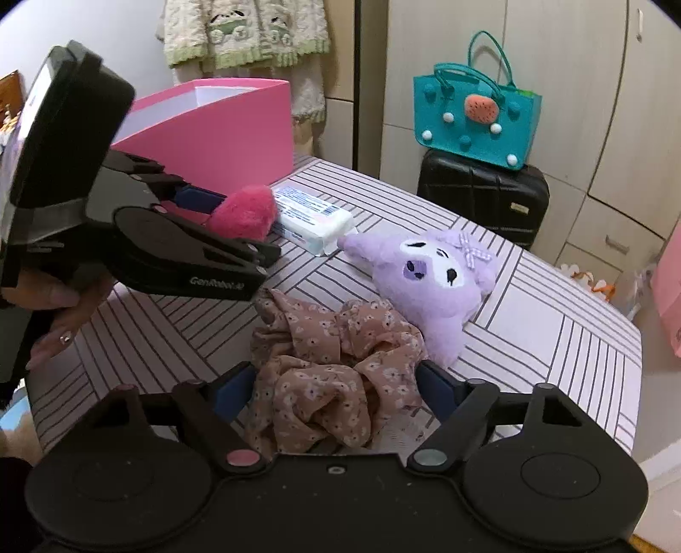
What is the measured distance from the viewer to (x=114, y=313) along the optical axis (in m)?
0.199

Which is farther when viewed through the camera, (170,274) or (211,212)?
(211,212)

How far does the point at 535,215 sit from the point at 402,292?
0.668m

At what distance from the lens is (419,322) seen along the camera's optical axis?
0.173 meters

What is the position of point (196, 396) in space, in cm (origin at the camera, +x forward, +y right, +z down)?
(8.6, -4.2, 3.1)

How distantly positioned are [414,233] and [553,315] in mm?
135

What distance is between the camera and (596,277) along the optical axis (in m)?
0.795

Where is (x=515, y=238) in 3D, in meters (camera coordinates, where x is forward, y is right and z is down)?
(0.708, 0.457, -0.141)

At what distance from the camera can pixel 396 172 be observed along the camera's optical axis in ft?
3.309

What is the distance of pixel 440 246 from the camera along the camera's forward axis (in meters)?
0.194

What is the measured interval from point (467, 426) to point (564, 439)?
27mm

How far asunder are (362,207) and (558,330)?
0.201m

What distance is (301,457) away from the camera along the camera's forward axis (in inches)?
2.42

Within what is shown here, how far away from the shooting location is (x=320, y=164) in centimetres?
35.4

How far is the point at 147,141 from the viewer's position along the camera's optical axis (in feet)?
0.606

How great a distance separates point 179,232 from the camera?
0.133 metres

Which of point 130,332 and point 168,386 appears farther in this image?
point 130,332

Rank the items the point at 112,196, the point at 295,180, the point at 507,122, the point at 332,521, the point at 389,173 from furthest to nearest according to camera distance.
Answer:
the point at 389,173 > the point at 507,122 > the point at 295,180 > the point at 112,196 > the point at 332,521

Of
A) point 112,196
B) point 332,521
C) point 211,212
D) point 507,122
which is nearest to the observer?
point 332,521

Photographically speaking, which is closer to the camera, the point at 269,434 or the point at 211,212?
the point at 269,434

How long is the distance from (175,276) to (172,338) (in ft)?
0.292

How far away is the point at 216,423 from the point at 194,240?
0.300 feet

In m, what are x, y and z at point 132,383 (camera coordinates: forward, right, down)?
(0.162, -0.125, 0.055)
